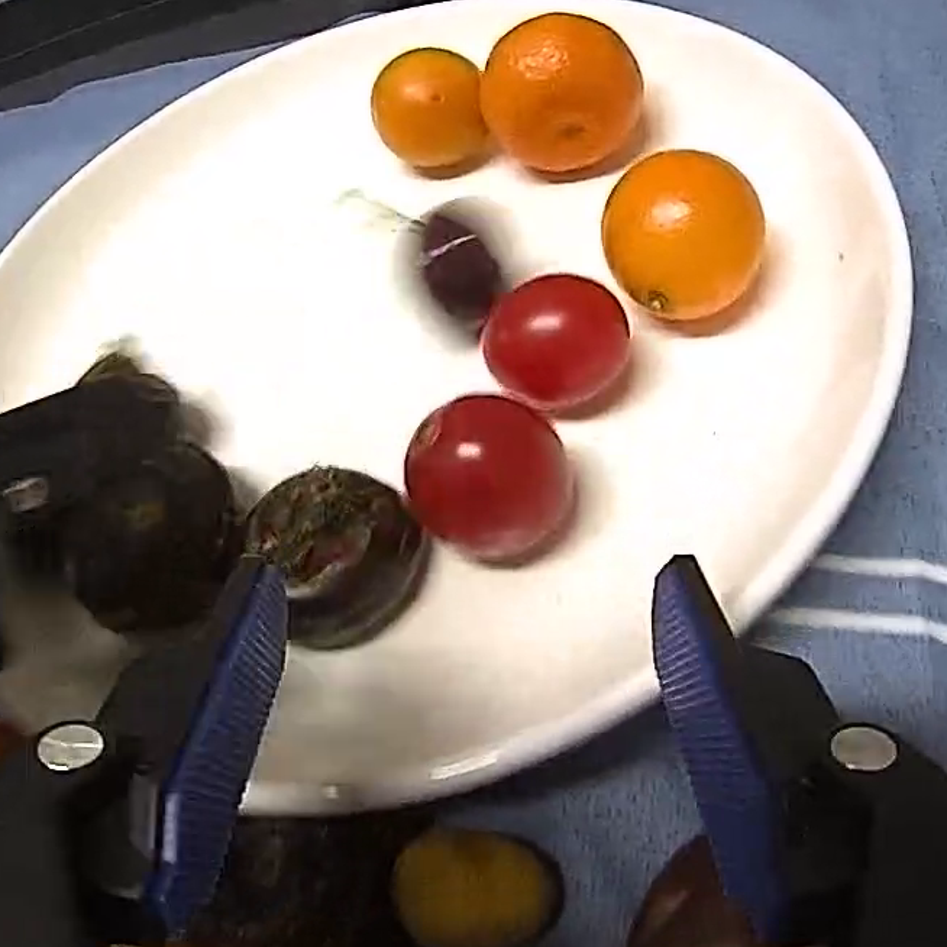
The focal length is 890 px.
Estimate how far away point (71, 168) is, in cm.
35.6
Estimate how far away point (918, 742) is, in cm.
13.3
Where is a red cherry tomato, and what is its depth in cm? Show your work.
Position in the image: (485, 474)
Edges: (412, 437), (568, 515)
Span in pixels = sqrt((568 - 412)^2 + (515 - 437)^2) = 174 px
Actual span ≈ 3.3 cm
Distance from the camera = focal length * actual span / span in pixels = 890 * 3.3 / 174 = 16.9 cm
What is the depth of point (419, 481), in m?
0.17
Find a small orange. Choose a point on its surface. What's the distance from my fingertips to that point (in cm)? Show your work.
Where the fingertips would meet: at (478, 597), depth ≈ 12.9 cm
Small orange: at (679, 219), depth ≈ 18.4 cm
Ahead = object depth - fingertip depth = 18.4 - 12.9 = 5.5 cm
Right of the fingertips ≈ 4.3 cm
Down from the fingertips ≈ -6.4 cm
Total distance = sqrt(ahead^2 + right^2 + down^2) = sqrt(5.5^2 + 4.3^2 + (-6.4)^2) = 9.5 cm
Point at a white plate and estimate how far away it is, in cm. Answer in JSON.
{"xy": [220, 238], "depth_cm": 27.9}
